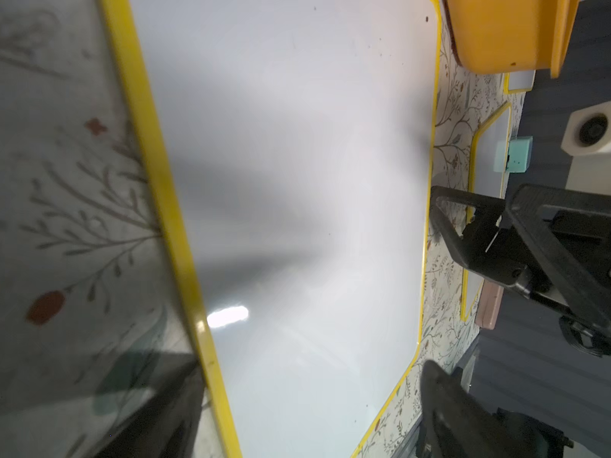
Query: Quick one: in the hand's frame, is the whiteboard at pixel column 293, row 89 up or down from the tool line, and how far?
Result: The gripper should go 0.088 meters up.
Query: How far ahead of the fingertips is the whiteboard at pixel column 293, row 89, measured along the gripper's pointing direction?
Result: 0.056 meters ahead.
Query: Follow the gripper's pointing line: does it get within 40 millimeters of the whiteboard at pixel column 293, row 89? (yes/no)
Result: No
